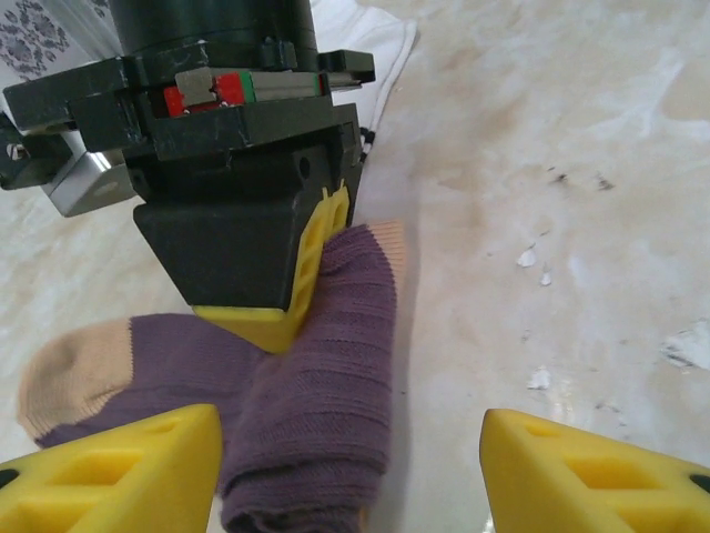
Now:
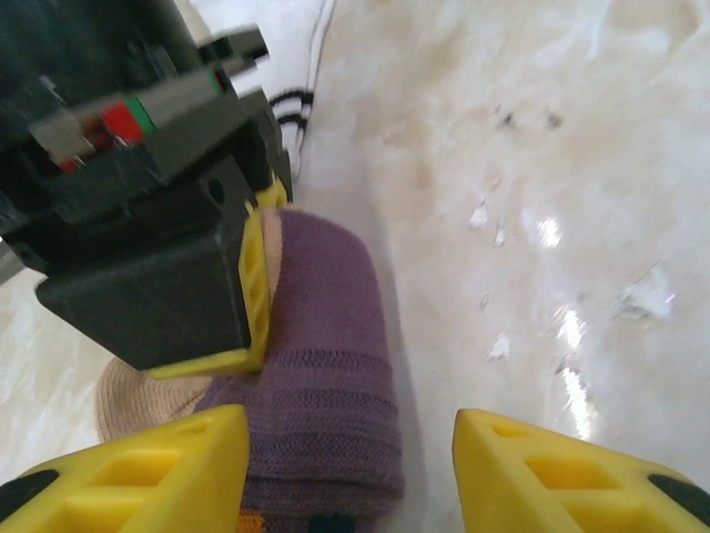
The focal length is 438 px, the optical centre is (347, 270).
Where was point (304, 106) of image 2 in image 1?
[366, 143]
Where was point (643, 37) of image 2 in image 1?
[692, 126]
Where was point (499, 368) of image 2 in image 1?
[537, 398]
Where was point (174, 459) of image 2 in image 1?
on the gripper
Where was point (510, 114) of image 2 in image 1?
[564, 175]
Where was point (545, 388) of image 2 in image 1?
[583, 422]
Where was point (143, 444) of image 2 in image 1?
on the gripper
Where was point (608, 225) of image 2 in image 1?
[654, 280]
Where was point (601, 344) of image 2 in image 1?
[643, 387]
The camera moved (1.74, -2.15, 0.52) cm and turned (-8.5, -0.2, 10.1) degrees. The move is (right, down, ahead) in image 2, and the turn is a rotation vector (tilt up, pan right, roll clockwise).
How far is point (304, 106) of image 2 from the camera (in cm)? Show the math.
Same point in image 1: (366, 143)
Lens distortion: small
With the camera's turn undone = (366, 143) rotated by (8.5, 0.2, -10.1) degrees = (339, 68)
Disparity in y = 68 − 106 = -38 px
Pixels from centre = 68 − 270 = -202 px
Depth = (focal length × move down − pixels from centre × move ahead) ÷ disparity = (438 × (-2.15) − (-202) × 0.52) ÷ (-38) = (-941.7 − (-105.04)) ÷ (-38) = -836.66 ÷ (-38) = 22.0 cm
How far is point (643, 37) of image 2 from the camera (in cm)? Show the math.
Same point in image 1: (692, 126)
Lens distortion: small
With the camera's turn undone = (692, 126) rotated by (8.5, 0.2, -10.1) degrees = (681, -16)
Disparity in y = -16 − 37 = -53 px
Pixels from centre = -16 − 270 = -286 px
Depth = (focal length × move down − pixels from centre × move ahead) ÷ disparity = (438 × (-2.15) − (-286) × 0.52) ÷ (-53) = (-941.7 − (-148.72)) ÷ (-53) = -792.98 ÷ (-53) = 15.0 cm
